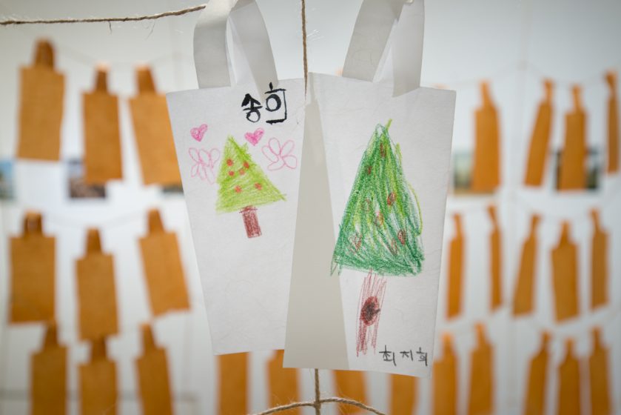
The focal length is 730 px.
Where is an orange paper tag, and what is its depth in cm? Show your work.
Pixel: (41, 107)
Edges: (38, 158), (44, 40)
Span in pixels = sqrt((44 - 38)**2 + (158 - 40)**2) = 118 px
Physical span ~ 19.0 cm
Distance from the camera = focal length * physical span / span in pixels = 730 * 19.0 / 118 = 117.5 cm
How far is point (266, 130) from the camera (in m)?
0.74
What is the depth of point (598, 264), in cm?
150.7
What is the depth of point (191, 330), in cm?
162.2
